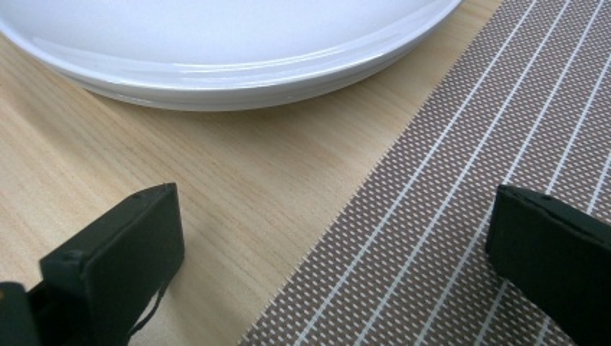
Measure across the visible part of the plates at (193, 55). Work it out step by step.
True size ~ 11.6 cm
Edges: (32, 55), (402, 55)
Size in pixels = 402 - 32 = 370 px
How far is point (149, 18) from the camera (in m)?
0.142
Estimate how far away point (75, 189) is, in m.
0.108
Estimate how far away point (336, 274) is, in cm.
9.3
